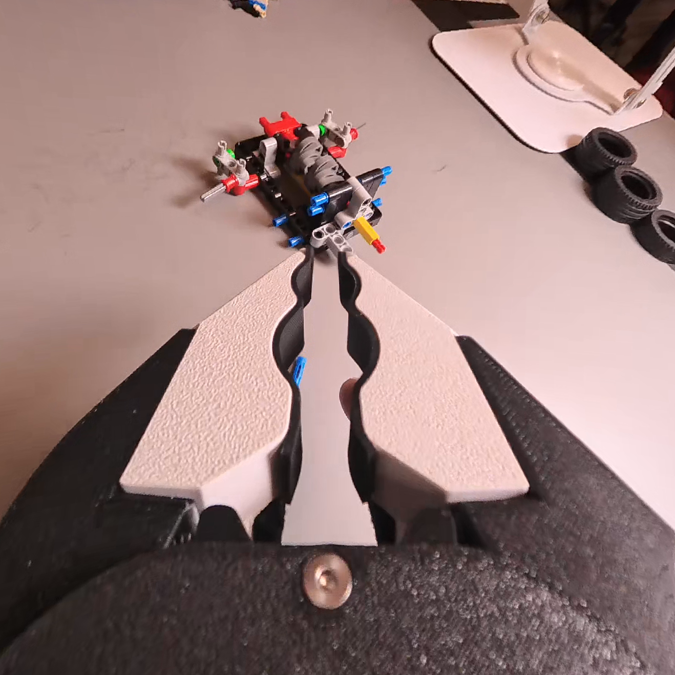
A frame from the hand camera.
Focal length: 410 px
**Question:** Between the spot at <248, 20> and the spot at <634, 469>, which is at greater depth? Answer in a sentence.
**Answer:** Of the spot at <248, 20> and the spot at <634, 469>, the one sitting further away is the spot at <248, 20>.

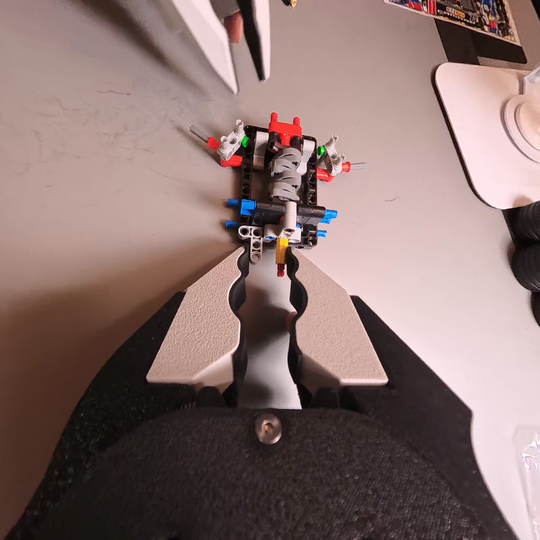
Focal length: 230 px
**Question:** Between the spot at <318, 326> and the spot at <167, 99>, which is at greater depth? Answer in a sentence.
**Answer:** Of the spot at <318, 326> and the spot at <167, 99>, the one sitting further away is the spot at <167, 99>.

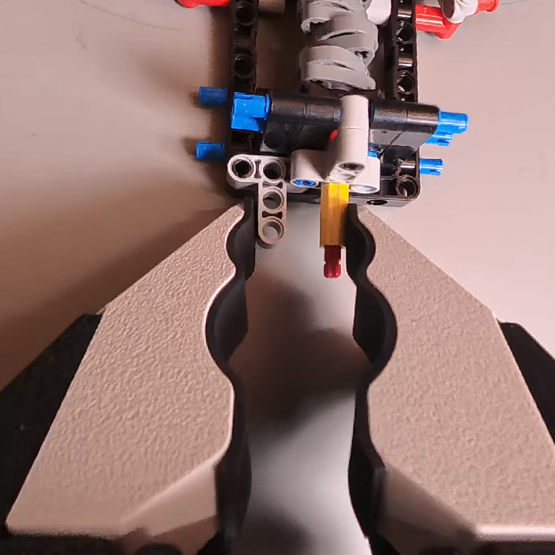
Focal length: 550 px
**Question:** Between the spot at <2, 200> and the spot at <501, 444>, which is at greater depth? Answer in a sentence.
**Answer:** Of the spot at <2, 200> and the spot at <501, 444>, the one sitting further away is the spot at <2, 200>.

